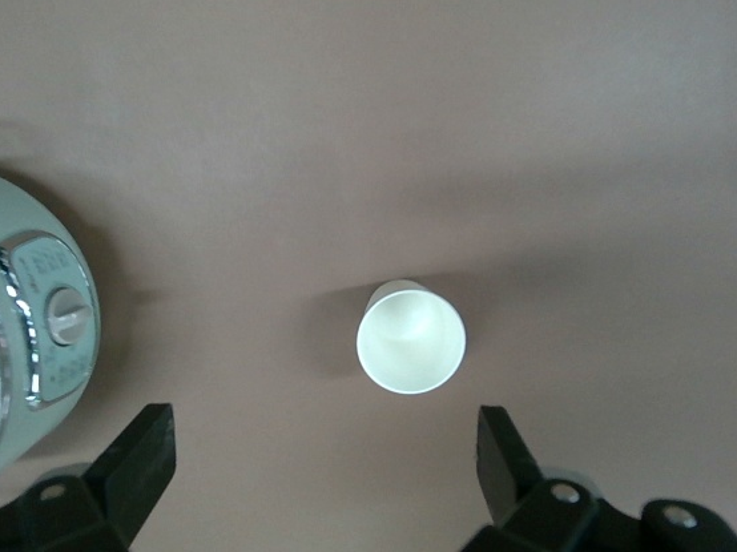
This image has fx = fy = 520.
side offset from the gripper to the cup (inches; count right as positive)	+2.2
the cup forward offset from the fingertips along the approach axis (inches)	10.9
